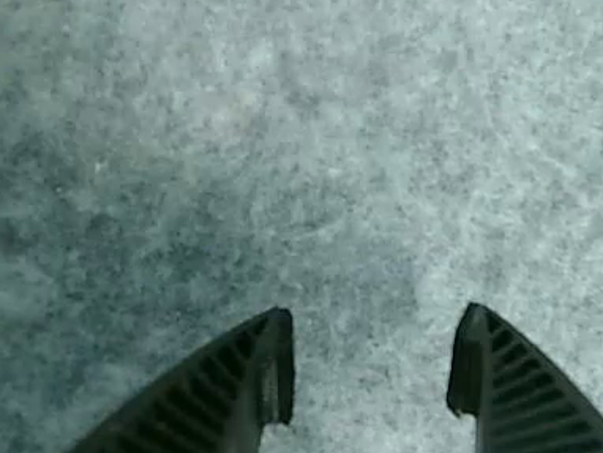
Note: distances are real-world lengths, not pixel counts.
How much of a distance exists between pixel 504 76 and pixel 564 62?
0.01m

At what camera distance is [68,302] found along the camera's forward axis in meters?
0.13

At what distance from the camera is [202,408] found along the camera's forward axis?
0.10 meters

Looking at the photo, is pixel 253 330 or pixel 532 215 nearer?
pixel 253 330

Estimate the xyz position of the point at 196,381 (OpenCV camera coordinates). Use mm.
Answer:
(-15, 22, 105)

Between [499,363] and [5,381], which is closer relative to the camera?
[499,363]

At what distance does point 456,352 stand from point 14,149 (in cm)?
8.7

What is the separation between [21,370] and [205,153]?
5.0cm

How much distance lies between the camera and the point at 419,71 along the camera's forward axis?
0.14 metres

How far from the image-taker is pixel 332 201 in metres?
0.14

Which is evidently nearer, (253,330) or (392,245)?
(253,330)

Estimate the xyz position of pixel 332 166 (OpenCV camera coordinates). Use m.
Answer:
(0.006, -0.012, 0.140)

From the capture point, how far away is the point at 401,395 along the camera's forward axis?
139 millimetres

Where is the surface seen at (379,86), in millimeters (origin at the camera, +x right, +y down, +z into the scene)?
(16, -28, 142)

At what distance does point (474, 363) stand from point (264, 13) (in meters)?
0.08

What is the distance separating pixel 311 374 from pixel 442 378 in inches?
1.02

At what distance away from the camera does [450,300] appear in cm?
14.1

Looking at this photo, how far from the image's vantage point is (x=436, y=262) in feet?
0.46

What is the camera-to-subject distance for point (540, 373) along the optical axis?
0.341 ft

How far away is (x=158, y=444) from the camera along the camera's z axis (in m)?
0.09

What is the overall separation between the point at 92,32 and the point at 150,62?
0.040 feet
